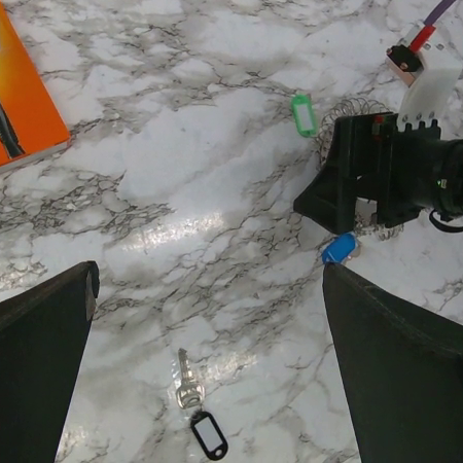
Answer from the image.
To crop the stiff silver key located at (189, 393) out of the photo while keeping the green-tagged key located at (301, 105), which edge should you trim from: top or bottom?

bottom

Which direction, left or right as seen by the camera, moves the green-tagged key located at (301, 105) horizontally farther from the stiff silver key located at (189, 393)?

right

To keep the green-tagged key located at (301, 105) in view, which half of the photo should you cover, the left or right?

left

